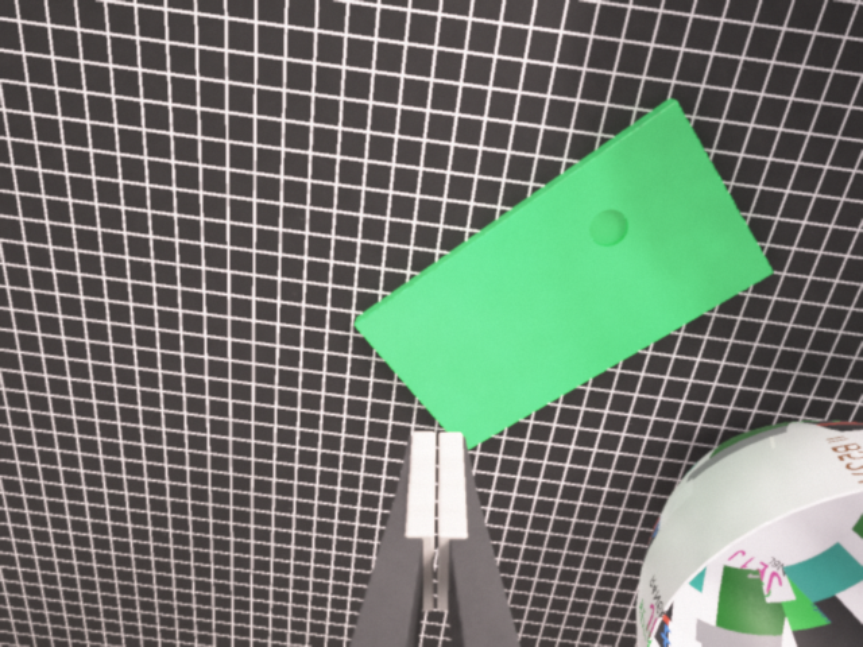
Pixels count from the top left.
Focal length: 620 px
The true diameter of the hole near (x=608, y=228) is 0.6 inches.
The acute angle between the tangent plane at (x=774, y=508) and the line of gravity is 4 deg.
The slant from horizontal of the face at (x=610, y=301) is 0 deg.
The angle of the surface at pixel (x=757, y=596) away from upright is 38 deg.
